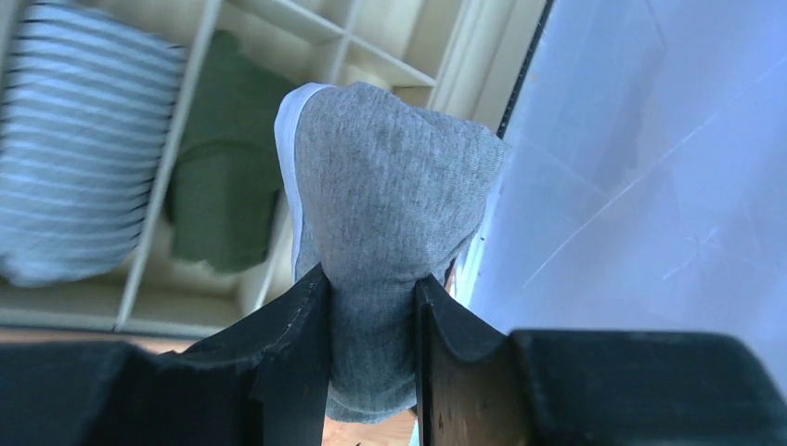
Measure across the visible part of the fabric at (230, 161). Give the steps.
Actual size ≈ 8.9 cm
Endpoints: (208, 264), (253, 63)
Size in pixels = √((253 − 208)² + (264 − 63)²) = 206 px
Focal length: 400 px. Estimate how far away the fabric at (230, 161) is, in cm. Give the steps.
Distance from the camera = focal length × actual size / size in pixels = 400 × 8.9 / 206 = 17.3 cm
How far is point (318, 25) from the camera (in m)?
0.189
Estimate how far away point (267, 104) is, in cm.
17.6
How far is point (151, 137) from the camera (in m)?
0.163
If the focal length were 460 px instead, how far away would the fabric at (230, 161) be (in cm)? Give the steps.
Distance from the camera = focal length × actual size / size in pixels = 460 × 8.9 / 206 = 19.9 cm
